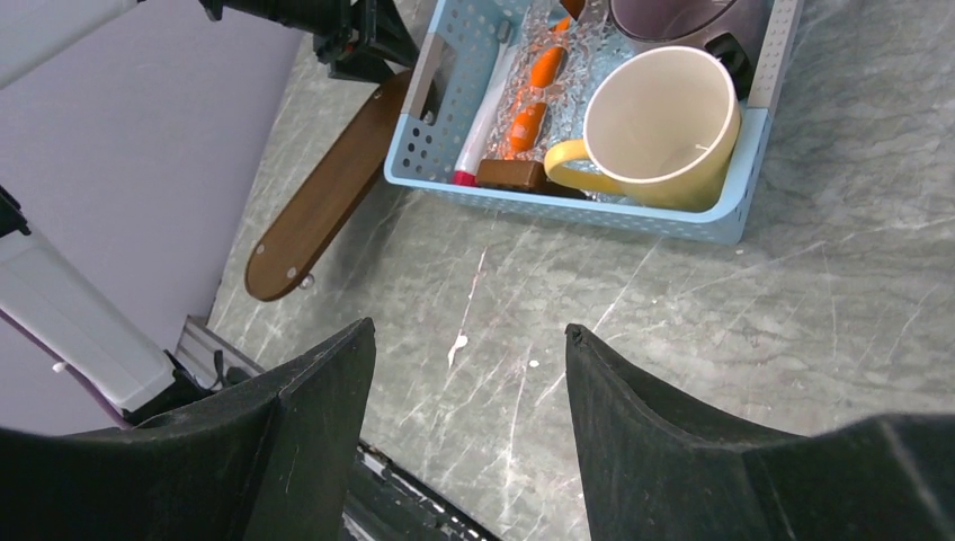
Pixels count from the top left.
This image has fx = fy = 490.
the yellow mug at pixel (661,118) left-right offset relative to the gripper: Right: 0.118 m.
the basket at pixel (429,134) left-right offset relative to the gripper: Left: 0.048 m.
the purple mug at pixel (717,27) left-right offset relative to the gripper: Right: 0.138 m.
forward gripper travel left to the purple mug at pixel (717,27): 0.205 m.
